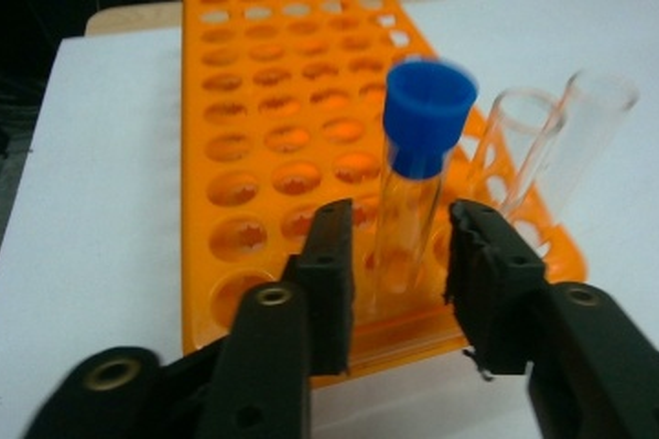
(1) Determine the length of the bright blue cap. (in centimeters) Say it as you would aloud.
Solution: Two centimetres.
